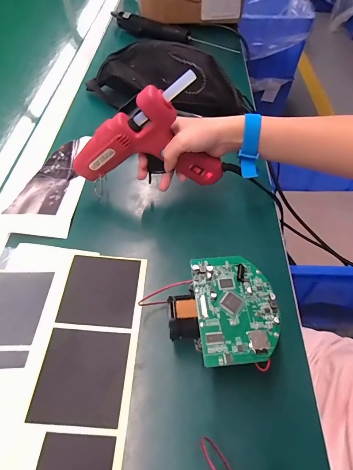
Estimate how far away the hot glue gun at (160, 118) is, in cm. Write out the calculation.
Edges: (73, 168), (239, 169)
Actual size: about 20.9 cm
Size in the image = sqrt((239 - 73)^2 + (169 - 168)^2) = 166 px
Focal length: about 300 px
Depth = focal length * actual size / size in the image = 300 * 20.9 / 166 = 37.8 cm
